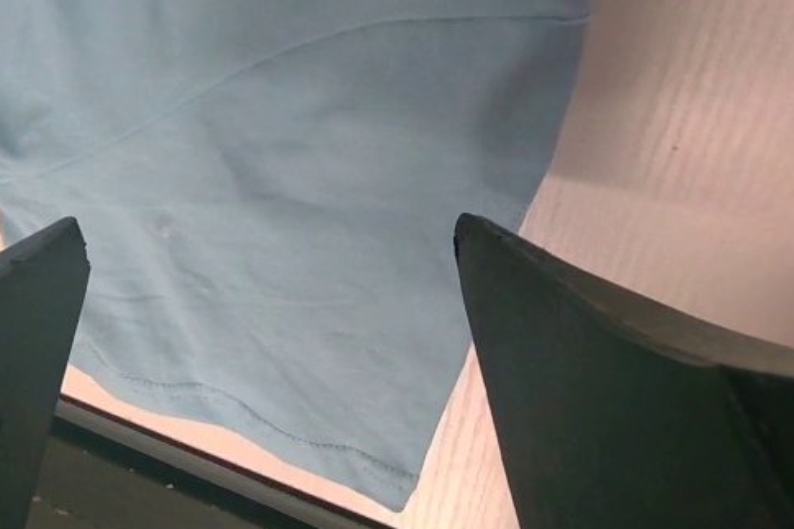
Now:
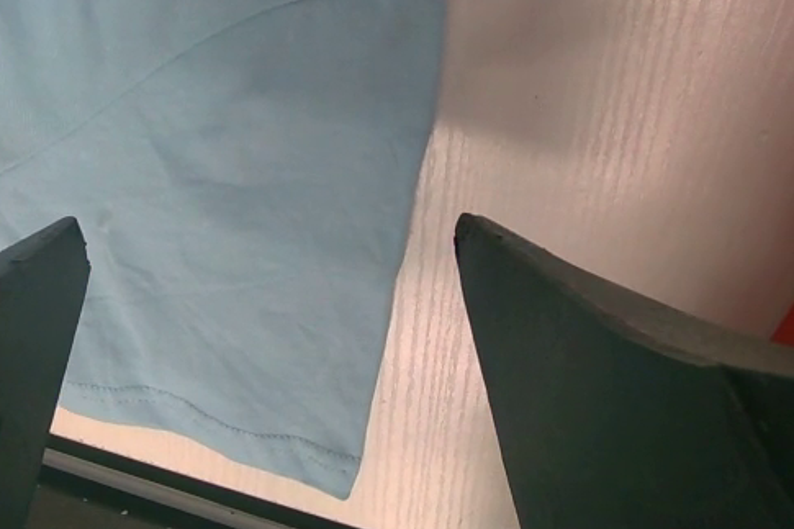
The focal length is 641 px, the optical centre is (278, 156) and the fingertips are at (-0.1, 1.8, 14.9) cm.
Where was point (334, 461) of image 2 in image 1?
[390, 476]
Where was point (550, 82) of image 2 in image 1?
[693, 134]
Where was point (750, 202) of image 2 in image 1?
out of view
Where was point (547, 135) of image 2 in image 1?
[678, 189]
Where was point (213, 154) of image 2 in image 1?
[288, 170]
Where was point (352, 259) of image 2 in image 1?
[433, 292]
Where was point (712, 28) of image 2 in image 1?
out of view
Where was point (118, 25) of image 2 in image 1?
[190, 26]
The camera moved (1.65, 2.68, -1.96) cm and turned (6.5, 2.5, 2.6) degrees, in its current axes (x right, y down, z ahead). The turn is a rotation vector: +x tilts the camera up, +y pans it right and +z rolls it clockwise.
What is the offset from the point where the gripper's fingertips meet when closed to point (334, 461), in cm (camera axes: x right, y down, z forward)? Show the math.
Match in image 1: (390, 476)
Lens distortion: small
With the camera's turn undone = (390, 476) rotated by (-6.5, -2.5, -2.6) degrees = (385, 565)
Parallax in y = 565 - 461 = 104 px
Pixels from centre = 565 - 156 = 409 px
Depth = (focal length * move down - pixels from centre * move ahead) / parallax = (641 * 2.68 - 409 * (-1.96)) / 104 = (1717.88 - (-801.64)) / 104 = 2519.52 / 104 = 24.2 cm
Right of the camera = (x - centre x) * depth / focal length = (334 - 278) * 24.2 / 641 = 2.1 cm
Down from the camera = (y - centre y) * depth / focal length = (461 - 156) * 24.2 / 641 = 11.5 cm
From the fingertips = (right, down, depth) - fingertips = (2.1, 11.5, 24.2) - (-0.1, 1.8, 14.9) = (2.2, 9.7, 9.3) cm
Between the fingers? no
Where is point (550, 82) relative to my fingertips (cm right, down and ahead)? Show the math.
Match in image 1: (693, 134)
Lens distortion: small
With the camera's turn undone = (693, 134) rotated by (-6.5, -2.5, -2.6) degrees = (655, 189)
Parallax in y = 189 - 82 = 107 px
Pixels from centre = 189 - 156 = 33 px
Depth = (focal length * move down - pixels from centre * move ahead) / parallax = (641 * 2.68 - 33 * (-1.96)) / 107 = (1717.88 - (-64.68)) / 107 = 1782.56 / 107 = 16.7 cm
Right of the camera = (x - centre x) * depth / focal length = (550 - 278) * 16.7 / 641 = 7.1 cm
Down from the camera = (y - centre y) * depth / focal length = (82 - 156) * 16.7 / 641 = -1.9 cm
From the fingertips = (right, down, depth) - fingertips = (7.1, -1.9, 16.7) - (-0.1, 1.8, 14.9) = (7.2, -3.7, 1.8) cm
Between the fingers? no
